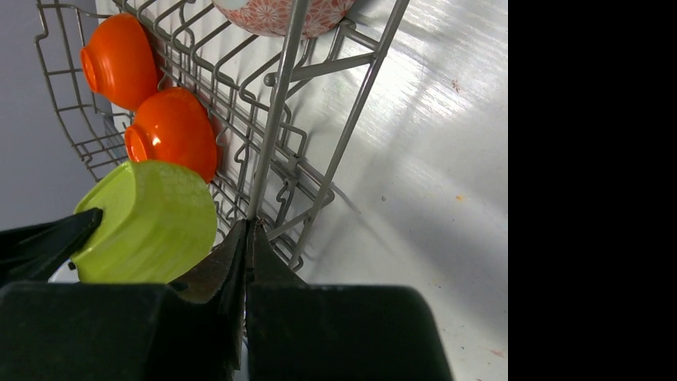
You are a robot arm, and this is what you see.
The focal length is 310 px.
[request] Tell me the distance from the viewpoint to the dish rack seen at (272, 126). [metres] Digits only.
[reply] 0.107
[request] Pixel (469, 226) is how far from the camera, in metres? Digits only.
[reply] 0.159
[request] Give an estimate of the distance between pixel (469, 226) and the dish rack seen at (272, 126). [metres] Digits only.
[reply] 0.123
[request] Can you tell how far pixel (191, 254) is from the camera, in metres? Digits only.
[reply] 0.185
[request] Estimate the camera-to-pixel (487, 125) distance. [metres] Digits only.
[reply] 0.137
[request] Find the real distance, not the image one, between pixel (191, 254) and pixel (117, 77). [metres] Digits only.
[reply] 0.242
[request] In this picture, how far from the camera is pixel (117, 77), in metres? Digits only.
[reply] 0.331
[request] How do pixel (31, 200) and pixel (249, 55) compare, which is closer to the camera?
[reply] pixel (249, 55)
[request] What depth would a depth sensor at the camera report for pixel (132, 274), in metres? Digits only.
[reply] 0.172
